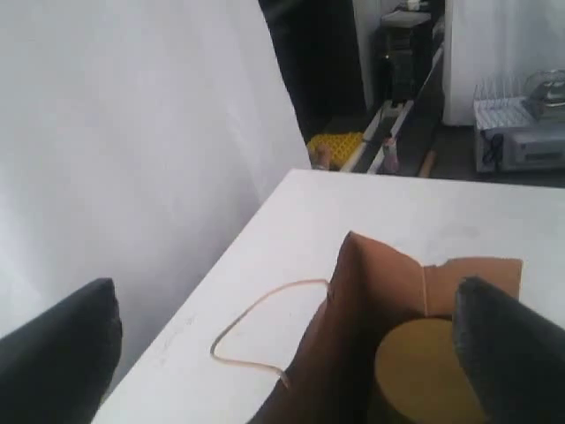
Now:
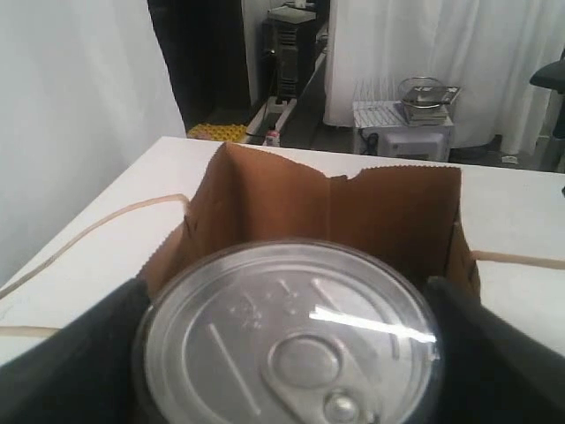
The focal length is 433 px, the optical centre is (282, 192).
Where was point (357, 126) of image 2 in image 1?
[478, 128]
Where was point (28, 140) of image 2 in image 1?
[196, 188]
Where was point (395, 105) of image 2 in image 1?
[521, 102]
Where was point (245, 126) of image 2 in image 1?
[362, 133]
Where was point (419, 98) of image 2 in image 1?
[549, 95]
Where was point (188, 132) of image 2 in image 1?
[308, 143]
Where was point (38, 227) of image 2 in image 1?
[203, 252]
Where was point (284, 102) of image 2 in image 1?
[400, 105]
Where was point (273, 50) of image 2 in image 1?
[387, 56]
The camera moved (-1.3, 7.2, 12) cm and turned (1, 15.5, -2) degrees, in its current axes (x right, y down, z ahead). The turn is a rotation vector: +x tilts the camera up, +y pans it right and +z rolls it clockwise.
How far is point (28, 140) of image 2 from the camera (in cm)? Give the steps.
In image 1: (196, 188)
Lens distortion: small
Corrected for the turn = (196, 188) rotated by (-1, -15.5, 2) degrees = (64, 190)
Shift in y = 190 − 140 = 50 px
Pixels from centre = 190 − 192 = -2 px
Depth = (focal length × move down − pixels from centre × move ahead) ÷ shift = (433 × 7.2 − (-2) × 12) ÷ 50 = (3117.6 − (-24)) ÷ 50 = 3141.6 ÷ 50 = 62.8 cm
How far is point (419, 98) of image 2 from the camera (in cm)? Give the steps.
In image 1: (549, 95)
Lens distortion: small
Corrected for the turn = (549, 95) rotated by (-1, -15.5, 2) degrees = (409, 120)
Shift in y = 120 − 98 = 22 px
Pixels from centre = 120 − 192 = -72 px
Depth = (focal length × move down − pixels from centre × move ahead) ÷ shift = (433 × 7.2 − (-72) × 12) ÷ 22 = (3117.6 − (-864)) ÷ 22 = 3981.6 ÷ 22 = 181.0 cm
